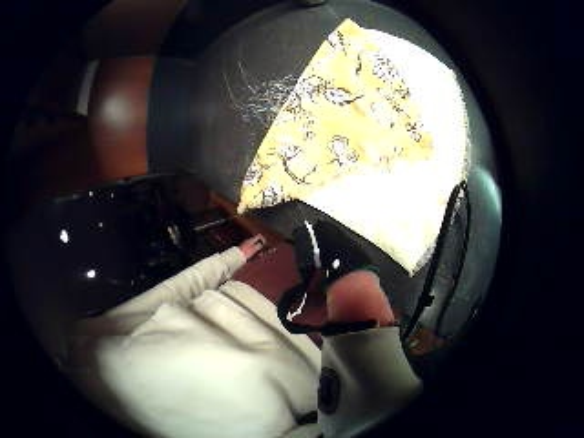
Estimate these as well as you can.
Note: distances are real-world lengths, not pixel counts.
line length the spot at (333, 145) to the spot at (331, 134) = 1.8 centimetres
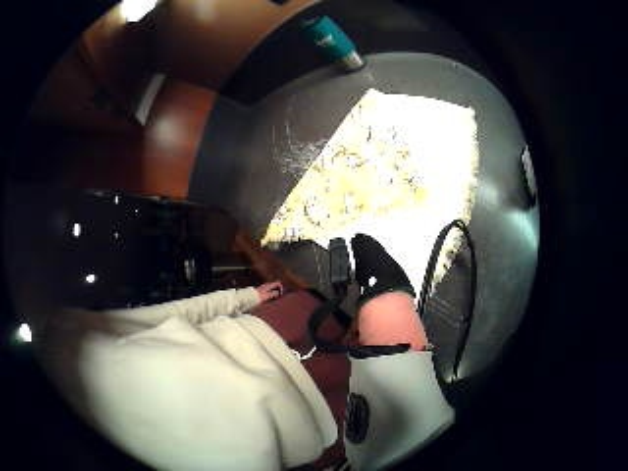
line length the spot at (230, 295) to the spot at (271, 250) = 25.1 centimetres
